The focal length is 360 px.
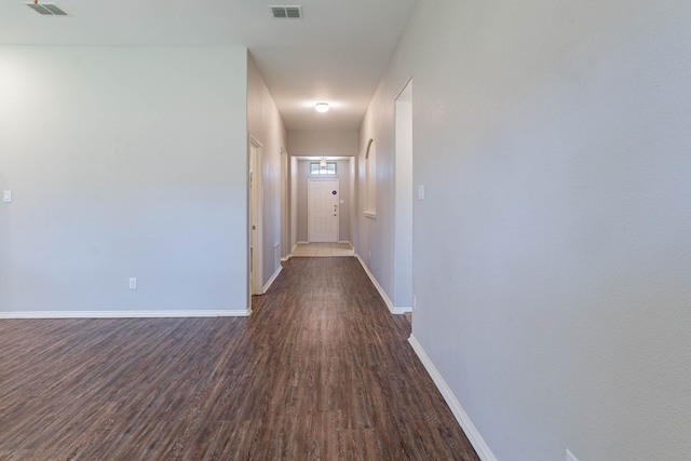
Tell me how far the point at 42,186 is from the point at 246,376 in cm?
314

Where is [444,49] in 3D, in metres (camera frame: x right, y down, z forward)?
(0.62, -1.14, 2.25)

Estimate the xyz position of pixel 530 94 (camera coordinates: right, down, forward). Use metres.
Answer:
(0.66, -0.48, 1.27)

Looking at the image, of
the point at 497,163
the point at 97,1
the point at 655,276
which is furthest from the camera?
the point at 97,1

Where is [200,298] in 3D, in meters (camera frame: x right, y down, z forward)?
(-1.56, 0.73, 3.85)

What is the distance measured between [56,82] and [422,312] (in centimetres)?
429

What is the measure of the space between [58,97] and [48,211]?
1184mm

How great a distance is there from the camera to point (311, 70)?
14.4ft

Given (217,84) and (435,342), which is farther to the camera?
(217,84)

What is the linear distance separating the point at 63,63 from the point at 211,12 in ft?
6.27

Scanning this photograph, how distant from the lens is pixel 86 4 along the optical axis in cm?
292

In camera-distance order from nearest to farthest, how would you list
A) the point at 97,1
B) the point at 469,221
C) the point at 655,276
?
the point at 655,276
the point at 469,221
the point at 97,1

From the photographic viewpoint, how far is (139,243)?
3.81 m

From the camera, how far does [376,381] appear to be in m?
2.40

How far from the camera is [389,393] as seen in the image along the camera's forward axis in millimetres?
2242

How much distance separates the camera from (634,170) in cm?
83

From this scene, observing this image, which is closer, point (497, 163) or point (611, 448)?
point (611, 448)

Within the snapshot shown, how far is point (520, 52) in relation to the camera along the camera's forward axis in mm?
1337

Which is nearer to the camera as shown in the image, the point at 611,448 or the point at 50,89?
the point at 611,448

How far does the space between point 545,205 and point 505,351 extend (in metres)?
0.63

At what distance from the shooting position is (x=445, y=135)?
2.24m

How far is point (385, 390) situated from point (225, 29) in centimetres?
339

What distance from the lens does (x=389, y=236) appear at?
4.22m
